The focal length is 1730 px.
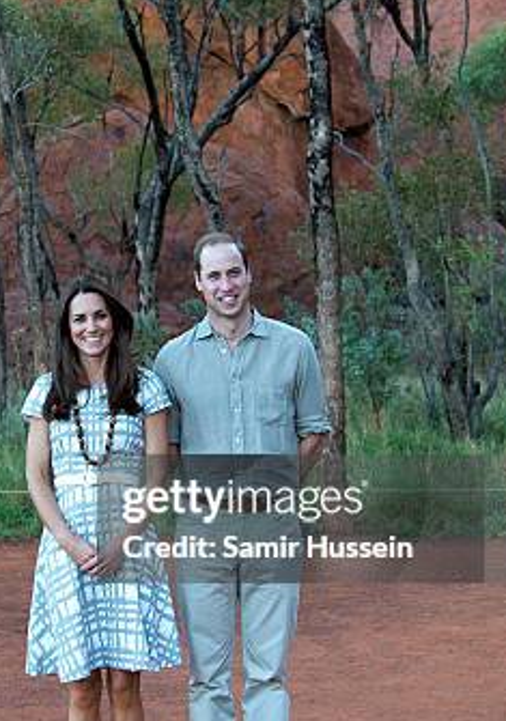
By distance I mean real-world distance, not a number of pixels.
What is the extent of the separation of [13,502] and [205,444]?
796 centimetres

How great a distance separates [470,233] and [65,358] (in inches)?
646

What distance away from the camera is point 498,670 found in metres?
7.64

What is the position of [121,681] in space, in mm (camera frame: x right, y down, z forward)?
(-357, 870, 4718)

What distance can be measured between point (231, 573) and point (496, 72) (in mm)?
27616

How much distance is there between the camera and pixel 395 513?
39.2 ft

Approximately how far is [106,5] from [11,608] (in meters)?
14.6

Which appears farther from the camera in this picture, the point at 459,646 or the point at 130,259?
the point at 130,259

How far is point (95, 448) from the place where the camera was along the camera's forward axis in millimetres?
4684

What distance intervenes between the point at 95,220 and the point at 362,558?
1573 cm

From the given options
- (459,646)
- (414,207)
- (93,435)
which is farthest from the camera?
(414,207)

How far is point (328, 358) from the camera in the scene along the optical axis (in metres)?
11.8

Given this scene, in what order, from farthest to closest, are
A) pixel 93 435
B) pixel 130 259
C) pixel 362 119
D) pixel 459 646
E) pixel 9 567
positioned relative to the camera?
pixel 362 119, pixel 130 259, pixel 9 567, pixel 459 646, pixel 93 435

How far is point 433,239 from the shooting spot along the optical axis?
734 inches

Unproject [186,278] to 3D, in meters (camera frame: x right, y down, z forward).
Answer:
(-1.02, -1.25, 26.33)

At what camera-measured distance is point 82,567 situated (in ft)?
15.1

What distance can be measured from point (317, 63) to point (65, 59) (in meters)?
10.6

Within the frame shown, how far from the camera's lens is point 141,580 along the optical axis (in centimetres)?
473

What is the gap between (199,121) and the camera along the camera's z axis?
91.4 ft

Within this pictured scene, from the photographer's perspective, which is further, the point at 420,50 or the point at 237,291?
the point at 420,50

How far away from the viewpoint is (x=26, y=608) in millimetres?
9336

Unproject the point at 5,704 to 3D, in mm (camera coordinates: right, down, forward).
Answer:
(-1002, 1393, 7019)

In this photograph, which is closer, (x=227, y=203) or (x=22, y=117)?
(x=22, y=117)
